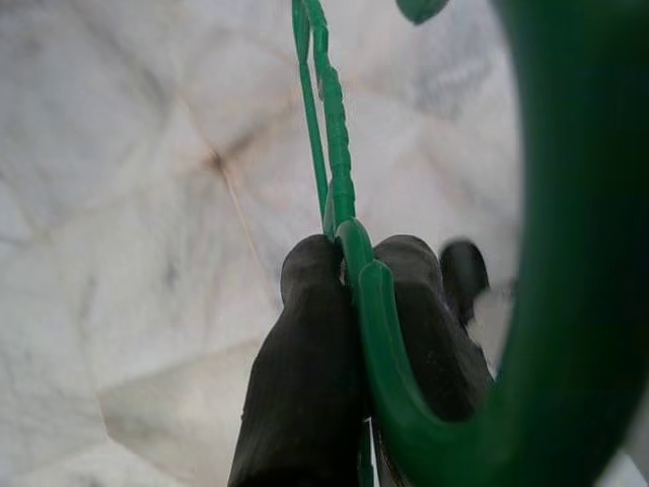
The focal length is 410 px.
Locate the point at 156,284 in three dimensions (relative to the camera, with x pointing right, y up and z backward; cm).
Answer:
(-28.7, -6.5, -69.7)

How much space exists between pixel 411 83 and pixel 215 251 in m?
0.413

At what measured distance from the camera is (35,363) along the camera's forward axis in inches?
28.73

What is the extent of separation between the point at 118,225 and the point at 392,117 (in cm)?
50.0

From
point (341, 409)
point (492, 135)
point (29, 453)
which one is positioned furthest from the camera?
point (29, 453)

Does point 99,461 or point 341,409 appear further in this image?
point 99,461

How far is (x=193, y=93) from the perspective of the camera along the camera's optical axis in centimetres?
68.7

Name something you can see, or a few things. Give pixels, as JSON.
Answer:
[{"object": "slim green plastic hanger", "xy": [346, 194]}]

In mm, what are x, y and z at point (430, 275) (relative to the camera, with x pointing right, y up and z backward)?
(21, -6, -82)

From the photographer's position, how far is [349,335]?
66mm

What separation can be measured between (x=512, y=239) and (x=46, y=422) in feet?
2.783

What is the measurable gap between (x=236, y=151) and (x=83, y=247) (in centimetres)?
32.7

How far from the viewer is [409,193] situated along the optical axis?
62.7cm

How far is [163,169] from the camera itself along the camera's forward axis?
0.694 meters

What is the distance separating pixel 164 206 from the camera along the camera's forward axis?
2.275 feet

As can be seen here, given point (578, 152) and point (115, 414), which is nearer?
point (578, 152)

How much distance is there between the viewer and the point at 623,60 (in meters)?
0.070

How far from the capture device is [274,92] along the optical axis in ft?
2.171
